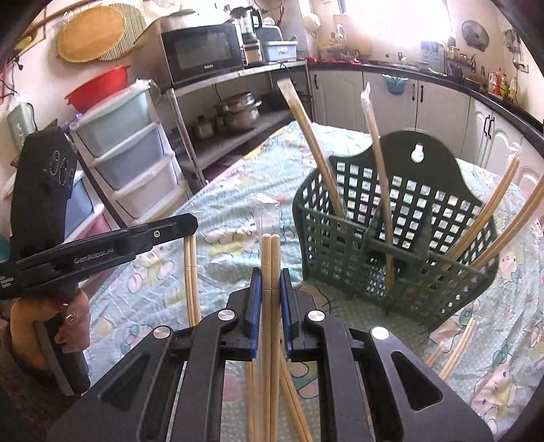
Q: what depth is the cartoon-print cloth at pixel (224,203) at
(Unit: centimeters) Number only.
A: 36.9
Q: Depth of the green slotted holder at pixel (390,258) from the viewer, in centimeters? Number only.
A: 14.7
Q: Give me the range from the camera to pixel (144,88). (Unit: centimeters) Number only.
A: 53.1
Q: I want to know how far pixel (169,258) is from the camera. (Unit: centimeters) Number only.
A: 30.0
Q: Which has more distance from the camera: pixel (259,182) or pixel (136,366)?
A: pixel (259,182)
